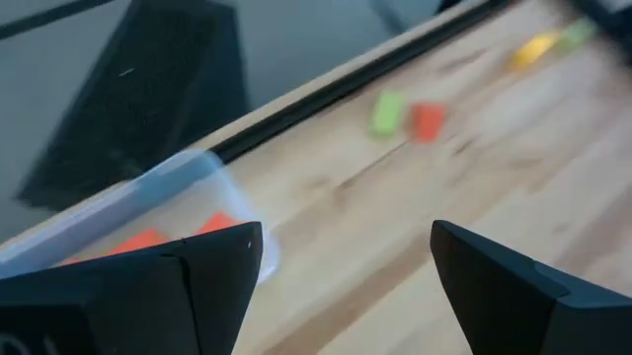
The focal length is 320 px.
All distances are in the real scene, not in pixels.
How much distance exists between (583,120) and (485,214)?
235mm

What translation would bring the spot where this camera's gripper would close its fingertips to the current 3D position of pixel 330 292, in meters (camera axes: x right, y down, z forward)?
(0.002, 0.100, 0.233)

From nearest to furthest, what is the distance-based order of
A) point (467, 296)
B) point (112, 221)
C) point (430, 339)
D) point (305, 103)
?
point (467, 296) < point (112, 221) < point (430, 339) < point (305, 103)

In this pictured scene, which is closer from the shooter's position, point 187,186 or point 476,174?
point 187,186

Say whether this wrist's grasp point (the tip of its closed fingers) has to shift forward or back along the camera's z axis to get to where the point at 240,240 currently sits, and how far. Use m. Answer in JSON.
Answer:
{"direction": "back", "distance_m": 0.021}

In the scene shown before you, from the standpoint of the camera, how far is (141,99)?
697mm

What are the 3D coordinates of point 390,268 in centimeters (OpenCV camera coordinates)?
(8.0, 9.9, 35.9)

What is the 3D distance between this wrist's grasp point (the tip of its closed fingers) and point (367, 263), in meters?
0.262

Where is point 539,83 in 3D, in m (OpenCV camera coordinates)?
(0.335, -0.149, 0.481)

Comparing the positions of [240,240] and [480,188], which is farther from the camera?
[480,188]

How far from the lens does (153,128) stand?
0.676 metres

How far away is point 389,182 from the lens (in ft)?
1.296

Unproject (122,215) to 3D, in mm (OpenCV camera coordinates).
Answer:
(-198, 35, 320)

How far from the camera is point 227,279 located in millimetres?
77

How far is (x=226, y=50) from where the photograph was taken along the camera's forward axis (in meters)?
0.807

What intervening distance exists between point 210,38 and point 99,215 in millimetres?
614

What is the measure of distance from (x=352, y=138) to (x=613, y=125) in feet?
1.310

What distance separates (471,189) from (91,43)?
1.675m

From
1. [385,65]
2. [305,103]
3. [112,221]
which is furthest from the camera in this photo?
[385,65]

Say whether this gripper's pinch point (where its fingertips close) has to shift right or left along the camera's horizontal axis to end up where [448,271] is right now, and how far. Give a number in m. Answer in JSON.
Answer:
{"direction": "right", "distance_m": 0.028}

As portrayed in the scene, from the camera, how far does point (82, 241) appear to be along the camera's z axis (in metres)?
0.311

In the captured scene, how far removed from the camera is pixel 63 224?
26.8 centimetres

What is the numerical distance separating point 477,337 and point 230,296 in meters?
0.064

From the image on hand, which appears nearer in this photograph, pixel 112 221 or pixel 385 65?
pixel 112 221

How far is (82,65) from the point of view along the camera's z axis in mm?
1358

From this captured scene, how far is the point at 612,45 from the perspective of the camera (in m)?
0.525

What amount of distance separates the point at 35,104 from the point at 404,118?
154.2cm
